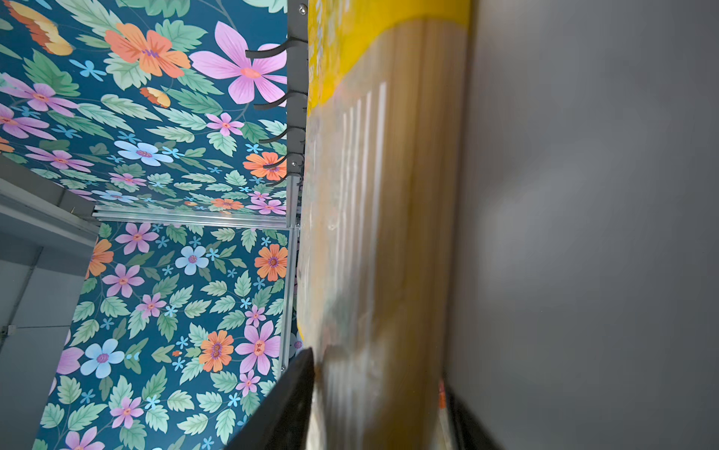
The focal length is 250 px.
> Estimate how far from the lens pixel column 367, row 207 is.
2.6 in
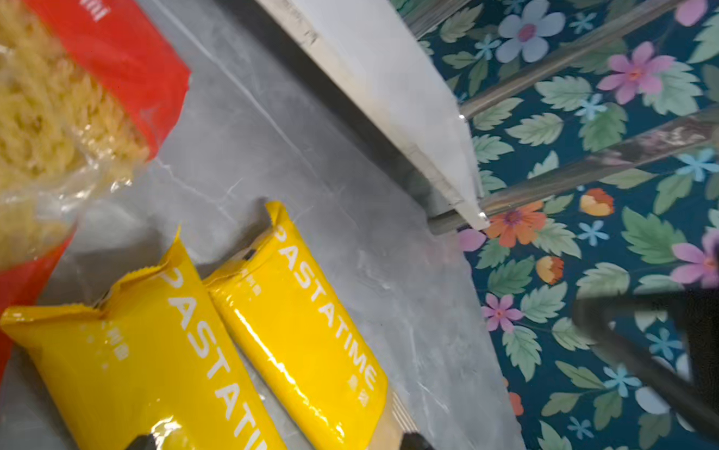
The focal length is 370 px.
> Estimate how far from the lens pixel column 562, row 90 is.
24.5 in
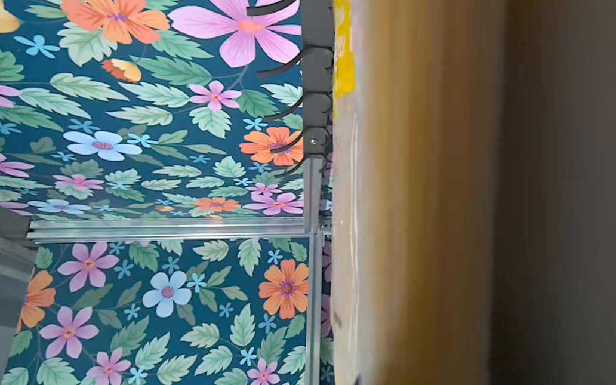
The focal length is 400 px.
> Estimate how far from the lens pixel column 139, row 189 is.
31.9 in
